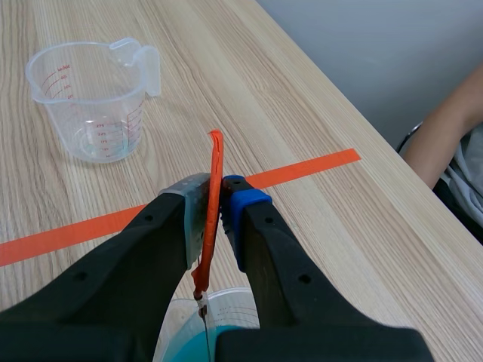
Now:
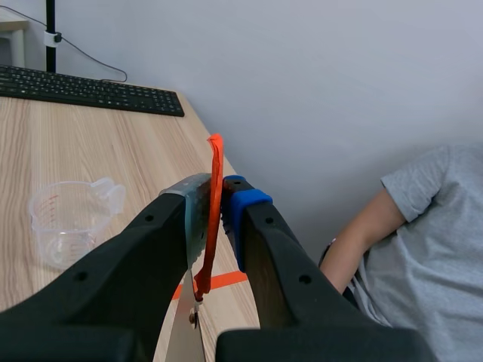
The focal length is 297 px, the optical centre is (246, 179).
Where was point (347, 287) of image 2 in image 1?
[440, 179]
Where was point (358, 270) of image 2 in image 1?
[454, 159]
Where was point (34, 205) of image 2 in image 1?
[35, 73]
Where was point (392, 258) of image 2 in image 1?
out of view
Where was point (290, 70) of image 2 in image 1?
out of view
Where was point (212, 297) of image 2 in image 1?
[290, 190]
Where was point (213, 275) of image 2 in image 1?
[288, 164]
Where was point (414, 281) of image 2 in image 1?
out of view
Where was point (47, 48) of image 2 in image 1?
out of view
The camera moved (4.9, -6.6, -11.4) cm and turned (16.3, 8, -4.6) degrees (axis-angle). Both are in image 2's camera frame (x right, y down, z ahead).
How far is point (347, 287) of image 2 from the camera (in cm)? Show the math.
In image 1: (440, 179)
Lens distortion: small
With the camera's turn undone = (440, 179) rotated by (-16.3, -8, 4.6) degrees = (389, 276)
Disparity in x = 389 - 347 = 42 px
Pixels from centre = 389 - 246 = 143 px
Depth = (focal length * move right - pixels from centre * move ahead) / disparity = (297 * 4.9 - 143 * (-11.4)) / 42 = (1455.3 - (-1630.2)) / 42 = 3085.5 / 42 = 73.5 cm
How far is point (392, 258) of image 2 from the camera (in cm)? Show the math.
In image 1: out of view, so can't triangulate
Estimated depth ~ 69.4 cm
